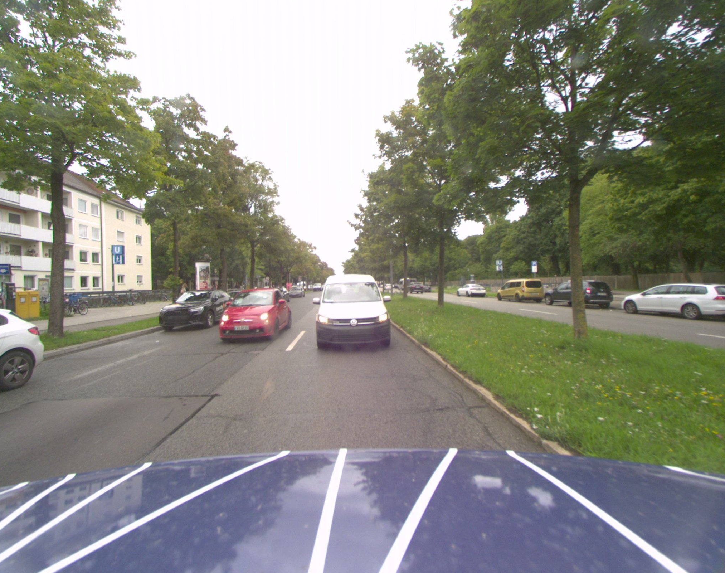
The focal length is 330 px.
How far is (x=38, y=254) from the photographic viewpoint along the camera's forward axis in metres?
29.9

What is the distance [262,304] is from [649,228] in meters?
28.5

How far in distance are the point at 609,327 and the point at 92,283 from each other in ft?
156

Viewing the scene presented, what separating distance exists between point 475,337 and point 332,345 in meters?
3.71

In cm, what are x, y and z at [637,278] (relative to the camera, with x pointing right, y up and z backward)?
(2910, 83, -3649)

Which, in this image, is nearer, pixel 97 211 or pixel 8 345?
pixel 8 345

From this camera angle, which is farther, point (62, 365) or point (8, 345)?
point (62, 365)

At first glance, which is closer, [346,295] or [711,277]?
[346,295]

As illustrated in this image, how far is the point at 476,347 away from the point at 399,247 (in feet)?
51.5

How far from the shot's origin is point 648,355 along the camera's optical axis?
6.23 metres

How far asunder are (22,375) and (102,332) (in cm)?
740

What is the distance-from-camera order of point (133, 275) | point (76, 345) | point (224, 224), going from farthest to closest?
point (133, 275)
point (224, 224)
point (76, 345)

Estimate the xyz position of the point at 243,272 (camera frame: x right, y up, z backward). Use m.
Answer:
(-22.19, 2.47, -58.72)

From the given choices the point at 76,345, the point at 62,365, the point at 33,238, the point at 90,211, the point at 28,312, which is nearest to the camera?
the point at 62,365

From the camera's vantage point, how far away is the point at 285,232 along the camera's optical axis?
30.1 m

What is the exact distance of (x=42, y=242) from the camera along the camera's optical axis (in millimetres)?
30062

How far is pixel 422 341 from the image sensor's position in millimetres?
7254

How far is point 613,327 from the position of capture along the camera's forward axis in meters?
11.6

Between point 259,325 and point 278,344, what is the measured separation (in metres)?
0.89

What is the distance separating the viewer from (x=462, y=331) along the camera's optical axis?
363 inches

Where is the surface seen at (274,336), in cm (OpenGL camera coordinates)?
(-256, -144, -919)

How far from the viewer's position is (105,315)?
17.2 metres

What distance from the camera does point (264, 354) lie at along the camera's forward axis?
804cm
